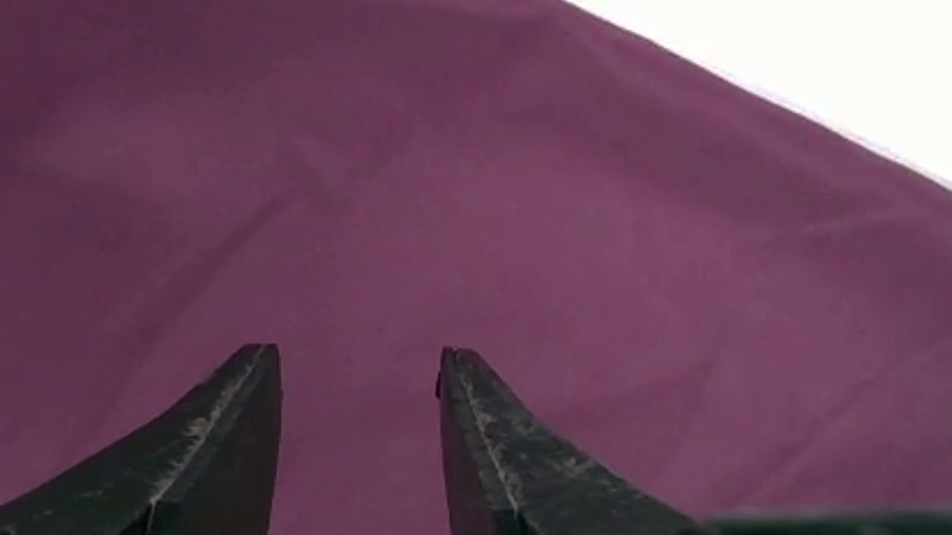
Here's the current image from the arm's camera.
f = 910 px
How far in front of the tool tip does the cloth at 342,134 sit along the gripper's pointing direction, ignoring sideways offset? (Unit: mm) Just the number.
73
Relative to my fingertips, how far to the side is the cloth at 342,134? (Unit: mm) Just the number. Use signs: + is right.
-6
